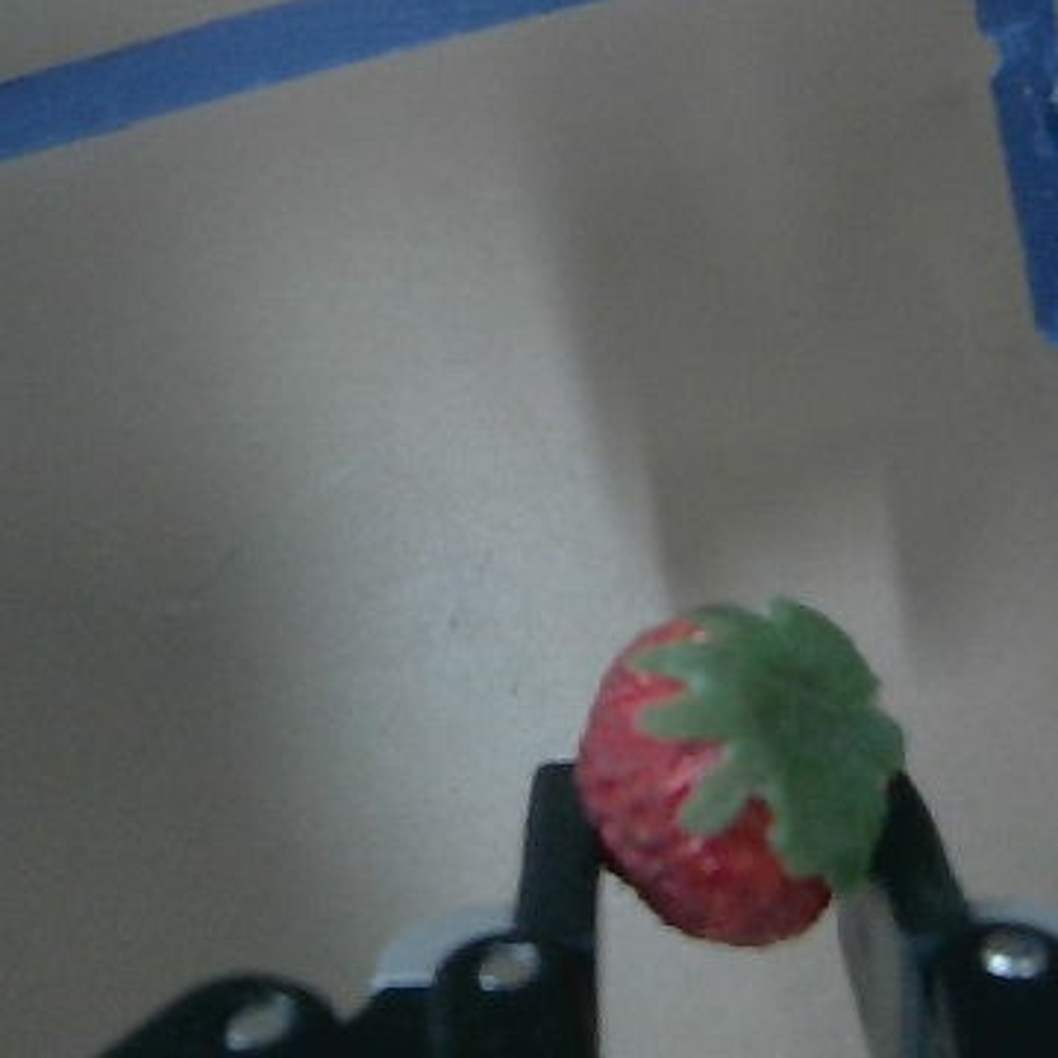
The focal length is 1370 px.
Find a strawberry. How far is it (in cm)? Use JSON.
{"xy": [739, 747], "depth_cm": 13.1}
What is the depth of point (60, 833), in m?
0.202
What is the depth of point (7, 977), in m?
0.207
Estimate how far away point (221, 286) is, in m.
0.185
